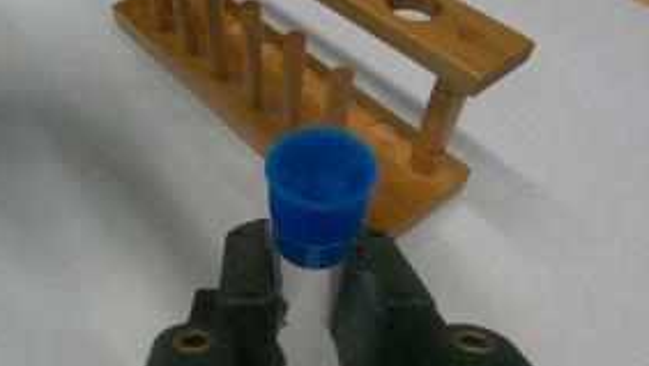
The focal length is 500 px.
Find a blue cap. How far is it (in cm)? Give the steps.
Location: (321, 164)
Opposite edges: (270, 197), (369, 197)
Size in the image = 369 - 270 = 99 px
True size: about 1.3 cm
Depth = focal length * true size / size in the image = 500 * 1.3 / 99 = 6.6 cm
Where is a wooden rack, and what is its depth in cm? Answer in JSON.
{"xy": [470, 54], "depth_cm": 18.4}
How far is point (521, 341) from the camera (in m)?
0.210
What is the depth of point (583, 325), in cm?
21.4
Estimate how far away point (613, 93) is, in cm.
30.1
